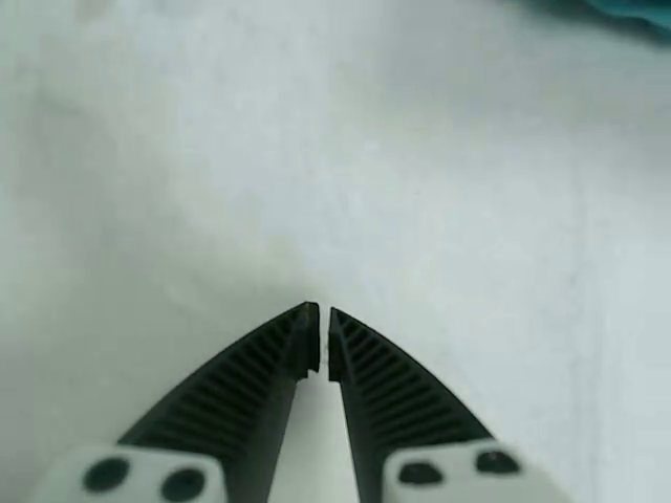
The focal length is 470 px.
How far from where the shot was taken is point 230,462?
0.260 ft

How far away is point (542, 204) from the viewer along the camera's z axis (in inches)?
5.38

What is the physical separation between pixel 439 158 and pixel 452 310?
0.145 ft

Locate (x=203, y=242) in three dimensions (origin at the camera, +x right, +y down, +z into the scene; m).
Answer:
(-0.041, -0.003, 0.136)

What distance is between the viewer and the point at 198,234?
5.38 inches

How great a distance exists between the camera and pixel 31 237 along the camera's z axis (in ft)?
0.448

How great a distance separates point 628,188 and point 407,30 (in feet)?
0.260

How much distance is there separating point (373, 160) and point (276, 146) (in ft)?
0.095

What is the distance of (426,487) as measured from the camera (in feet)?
0.237

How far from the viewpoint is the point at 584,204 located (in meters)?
0.137

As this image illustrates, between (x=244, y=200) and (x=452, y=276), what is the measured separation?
0.209ft

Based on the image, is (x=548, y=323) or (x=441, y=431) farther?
(x=548, y=323)

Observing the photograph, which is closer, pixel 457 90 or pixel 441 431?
pixel 441 431

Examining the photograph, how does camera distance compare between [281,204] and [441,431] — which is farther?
[281,204]

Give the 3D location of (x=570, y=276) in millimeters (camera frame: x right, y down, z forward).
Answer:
(64, 7, 135)

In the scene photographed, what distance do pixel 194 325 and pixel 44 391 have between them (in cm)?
4.6

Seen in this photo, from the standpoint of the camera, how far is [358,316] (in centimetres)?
13.5

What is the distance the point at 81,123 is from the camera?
5.49 inches

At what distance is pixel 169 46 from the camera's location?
5.57 inches

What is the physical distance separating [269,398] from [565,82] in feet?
0.398

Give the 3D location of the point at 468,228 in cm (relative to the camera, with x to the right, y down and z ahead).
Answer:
(3.5, -0.7, 13.6)
